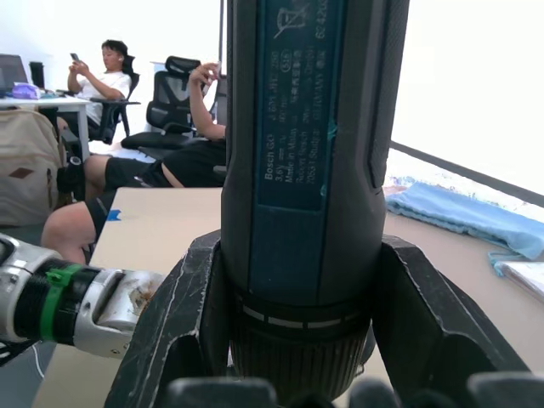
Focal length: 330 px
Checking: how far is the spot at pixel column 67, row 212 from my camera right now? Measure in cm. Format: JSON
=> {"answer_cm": 104.6}
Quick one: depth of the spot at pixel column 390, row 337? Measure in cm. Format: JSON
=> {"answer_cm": 7.4}
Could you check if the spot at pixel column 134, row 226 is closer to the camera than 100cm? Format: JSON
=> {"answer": true}
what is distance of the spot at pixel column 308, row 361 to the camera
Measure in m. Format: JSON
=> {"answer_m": 0.077}
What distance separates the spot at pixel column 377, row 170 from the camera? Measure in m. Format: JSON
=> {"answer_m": 0.066}
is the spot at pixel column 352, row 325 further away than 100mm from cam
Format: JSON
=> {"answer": false}
